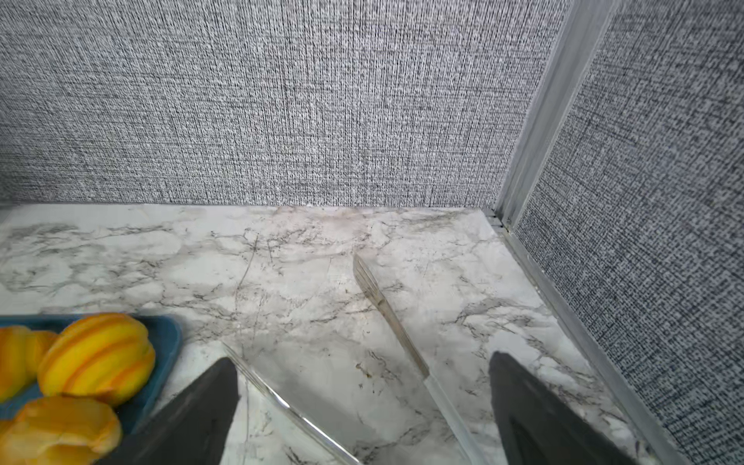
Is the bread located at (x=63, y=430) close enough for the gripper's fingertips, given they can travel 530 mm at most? Yes
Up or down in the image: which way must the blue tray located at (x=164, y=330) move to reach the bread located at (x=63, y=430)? down
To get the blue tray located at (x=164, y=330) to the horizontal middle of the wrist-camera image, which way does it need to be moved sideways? right
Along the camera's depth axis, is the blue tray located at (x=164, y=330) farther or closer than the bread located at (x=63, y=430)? farther
